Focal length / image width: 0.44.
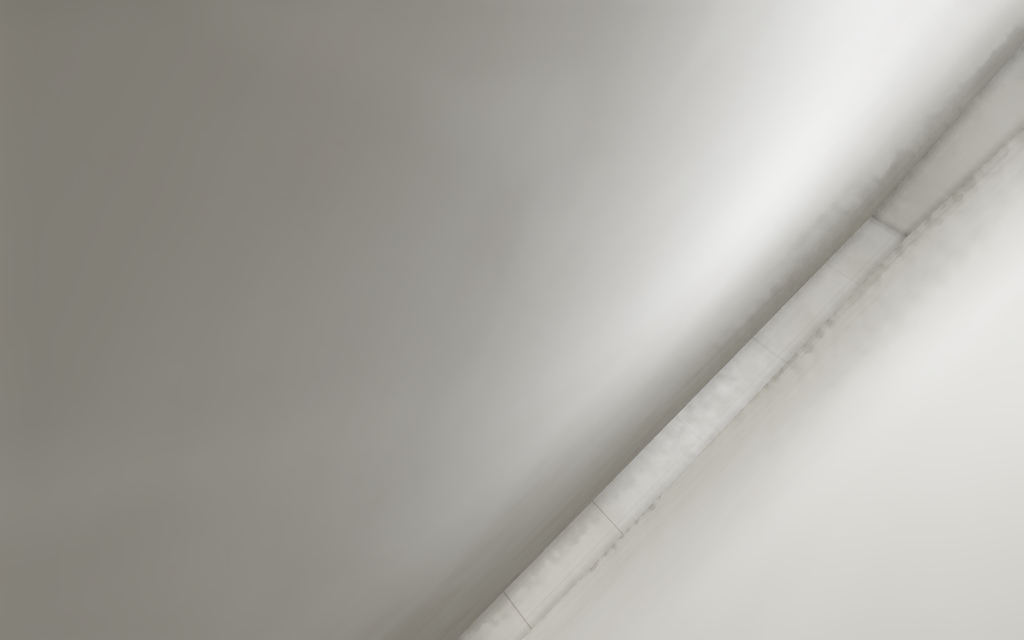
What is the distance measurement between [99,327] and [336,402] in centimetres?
8.9

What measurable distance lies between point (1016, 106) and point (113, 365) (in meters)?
2.773

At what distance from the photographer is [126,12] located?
0.071m

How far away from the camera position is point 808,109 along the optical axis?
35.9cm

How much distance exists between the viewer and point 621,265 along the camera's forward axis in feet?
0.992

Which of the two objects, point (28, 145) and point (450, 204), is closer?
point (28, 145)

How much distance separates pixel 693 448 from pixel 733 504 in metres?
1.836

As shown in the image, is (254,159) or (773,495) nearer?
(254,159)

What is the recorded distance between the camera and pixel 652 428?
5.693ft

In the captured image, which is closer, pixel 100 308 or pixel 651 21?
pixel 100 308

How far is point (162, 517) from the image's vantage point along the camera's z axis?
0.156 m

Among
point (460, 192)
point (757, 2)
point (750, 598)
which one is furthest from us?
point (750, 598)

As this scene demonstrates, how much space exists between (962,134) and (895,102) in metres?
2.055

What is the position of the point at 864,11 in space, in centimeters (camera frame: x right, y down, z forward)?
(22.4, -19.6, 29.9)

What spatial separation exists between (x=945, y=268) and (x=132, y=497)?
1.017m

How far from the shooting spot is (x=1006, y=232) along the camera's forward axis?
1.942 feet

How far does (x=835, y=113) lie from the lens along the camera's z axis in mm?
428

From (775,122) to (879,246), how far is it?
288.8 cm

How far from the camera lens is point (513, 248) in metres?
0.196

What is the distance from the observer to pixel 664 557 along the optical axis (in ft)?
2.494

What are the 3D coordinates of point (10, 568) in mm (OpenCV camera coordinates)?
(-135, 67, 126)

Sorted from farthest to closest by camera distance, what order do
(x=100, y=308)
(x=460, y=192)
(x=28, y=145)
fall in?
(x=460, y=192), (x=100, y=308), (x=28, y=145)

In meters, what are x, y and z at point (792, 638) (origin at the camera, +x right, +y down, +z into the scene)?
(0.145, 0.165, 0.243)
